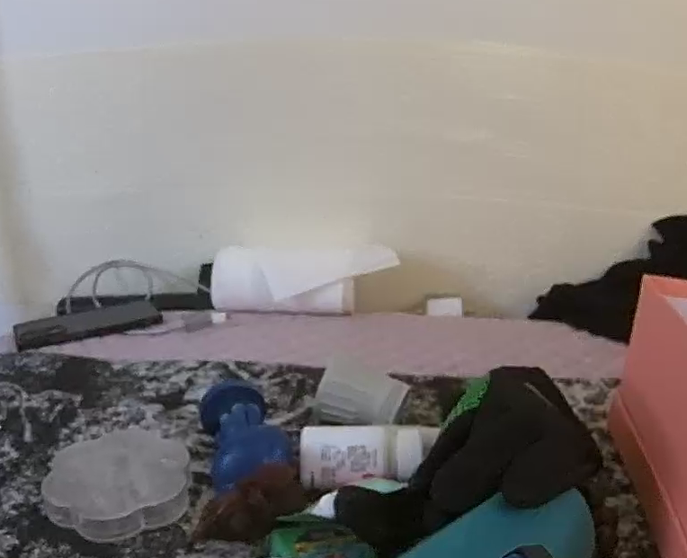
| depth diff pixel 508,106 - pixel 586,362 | 133 mm. |
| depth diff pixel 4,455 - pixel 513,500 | 127 mm. |
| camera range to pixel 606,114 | 723 mm. |
